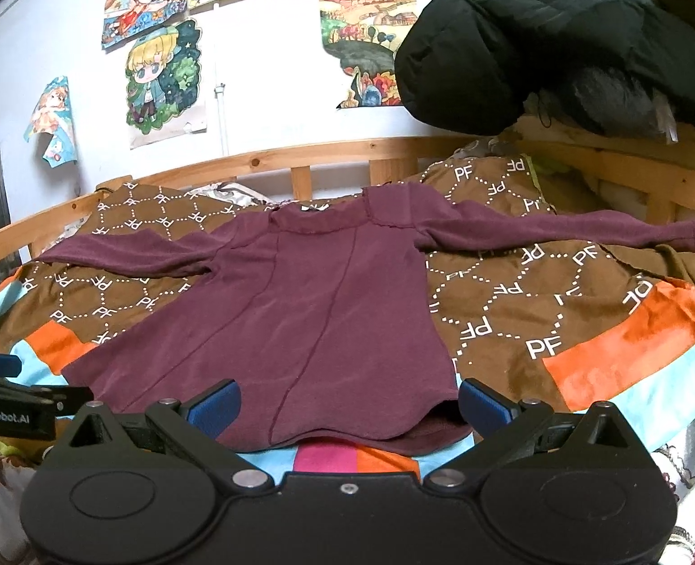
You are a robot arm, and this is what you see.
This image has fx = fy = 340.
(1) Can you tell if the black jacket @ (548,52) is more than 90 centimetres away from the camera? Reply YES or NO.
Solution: NO.
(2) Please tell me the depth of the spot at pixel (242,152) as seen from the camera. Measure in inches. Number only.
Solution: 32.2
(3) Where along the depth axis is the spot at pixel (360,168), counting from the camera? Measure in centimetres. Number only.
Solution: 80.4
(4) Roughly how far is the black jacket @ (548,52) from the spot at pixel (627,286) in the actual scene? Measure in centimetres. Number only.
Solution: 37.5
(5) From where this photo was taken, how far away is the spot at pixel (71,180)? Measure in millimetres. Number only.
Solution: 789
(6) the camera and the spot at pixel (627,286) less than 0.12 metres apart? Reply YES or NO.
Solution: NO.
